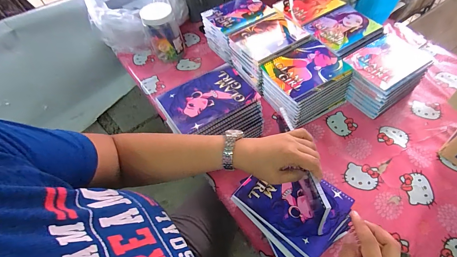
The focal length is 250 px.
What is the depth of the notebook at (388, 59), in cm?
68.0
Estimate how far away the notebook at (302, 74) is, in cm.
66.4
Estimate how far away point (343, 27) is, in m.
0.75
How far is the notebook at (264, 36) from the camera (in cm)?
74.5
